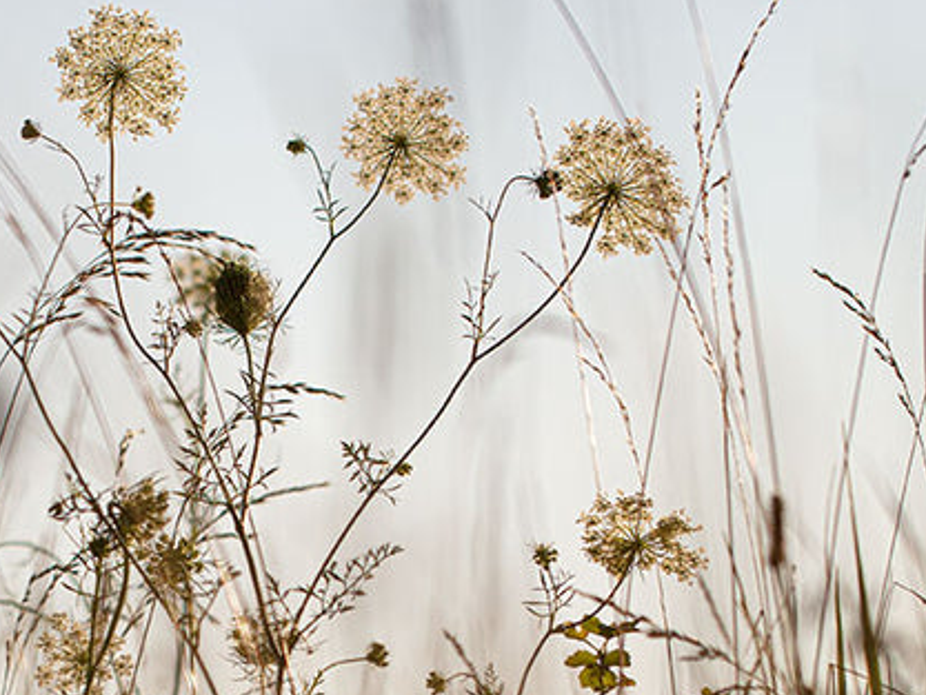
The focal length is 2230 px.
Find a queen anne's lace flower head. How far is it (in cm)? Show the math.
Location: (618, 183)
Edges: (571, 127), (667, 243)
Apparent size = √((667 - 571)² + (243 - 127)²) = 151 px
Real size ≈ 6.4 cm
Depth = focal length · real size / apparent size = 2230 · 6.4 / 151 = 94.5 cm
